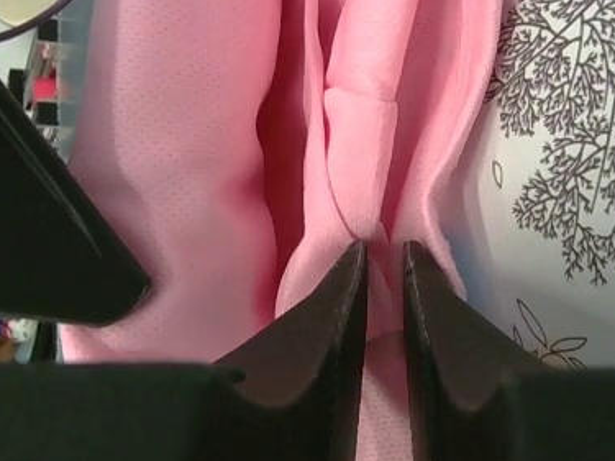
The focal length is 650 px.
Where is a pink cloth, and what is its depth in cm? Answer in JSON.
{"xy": [253, 141], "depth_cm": 14.4}
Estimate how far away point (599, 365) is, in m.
0.11
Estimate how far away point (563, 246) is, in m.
0.12
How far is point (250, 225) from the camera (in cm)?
14.4
